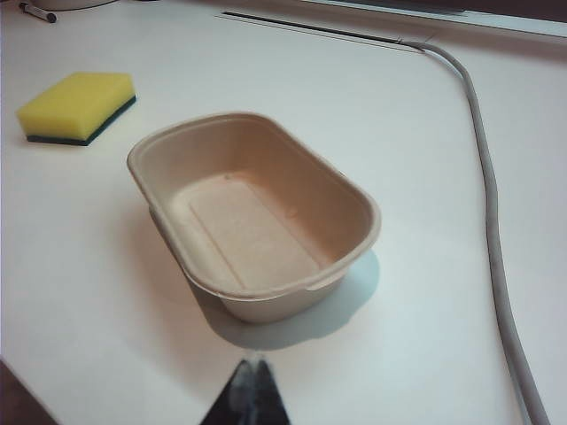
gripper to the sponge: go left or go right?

Hmm, left.

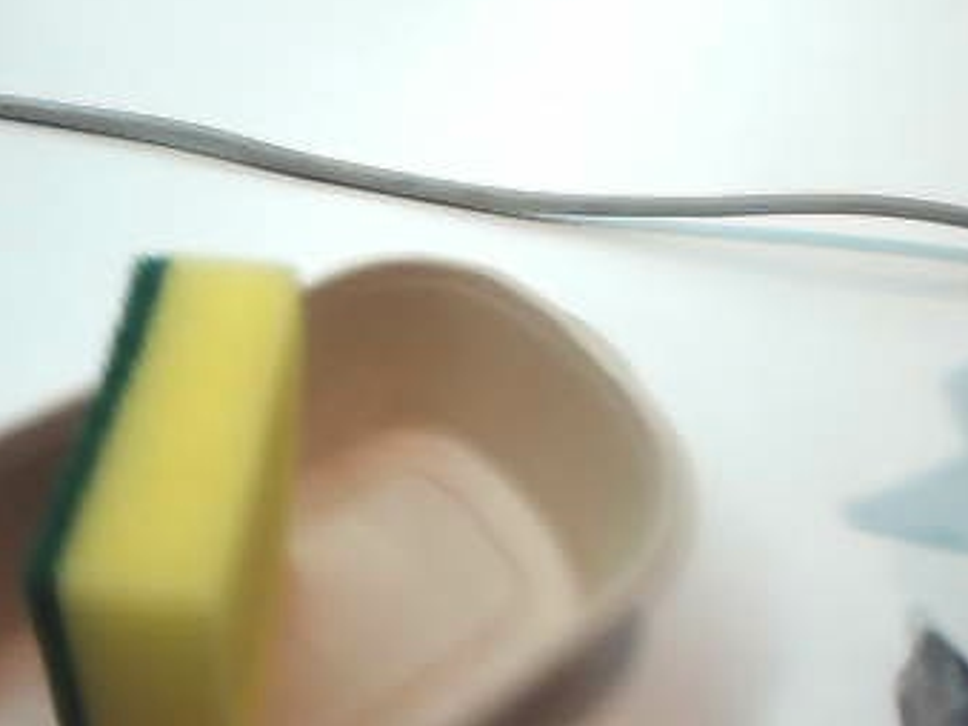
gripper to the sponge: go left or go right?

Hmm, left.

